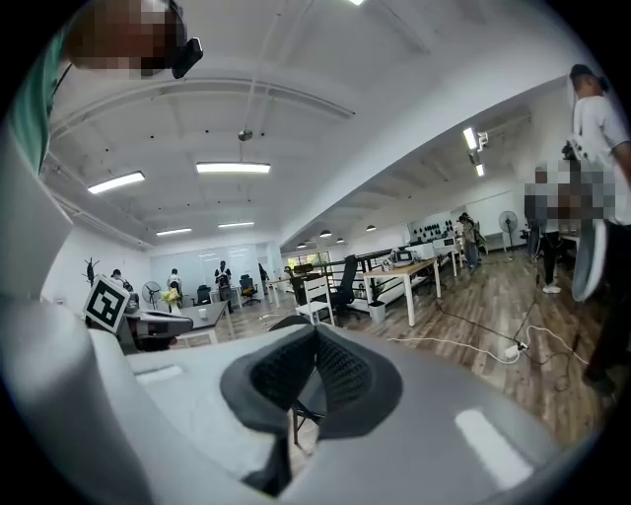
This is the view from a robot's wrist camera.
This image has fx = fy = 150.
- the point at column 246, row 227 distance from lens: 568.4 cm
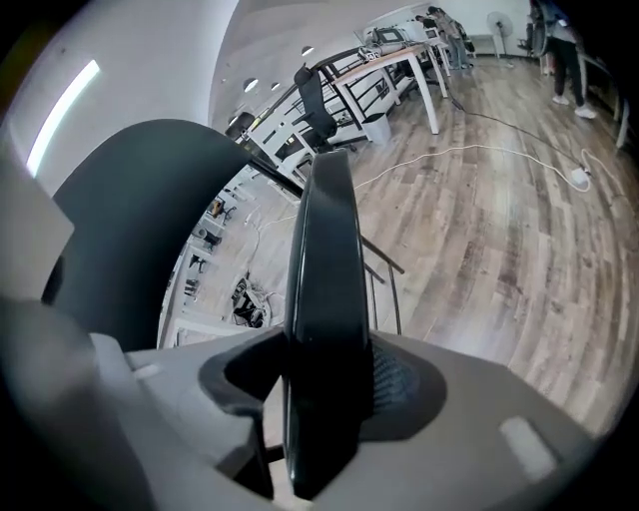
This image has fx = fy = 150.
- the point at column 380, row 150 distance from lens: 126.5 cm
